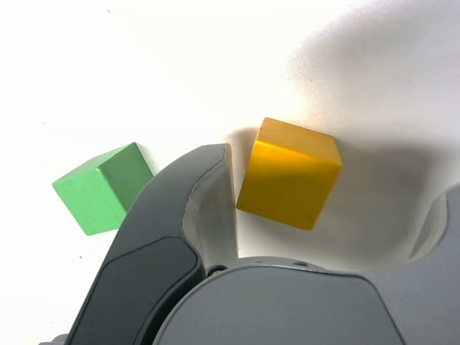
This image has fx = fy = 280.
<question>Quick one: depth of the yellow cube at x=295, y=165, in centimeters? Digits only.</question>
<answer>12.0</answer>
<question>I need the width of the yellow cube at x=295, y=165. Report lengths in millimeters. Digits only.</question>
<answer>37</answer>
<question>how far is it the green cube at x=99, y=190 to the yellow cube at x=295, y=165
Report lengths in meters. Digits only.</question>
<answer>0.110</answer>
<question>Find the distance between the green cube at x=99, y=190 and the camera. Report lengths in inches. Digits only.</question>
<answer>6.3</answer>
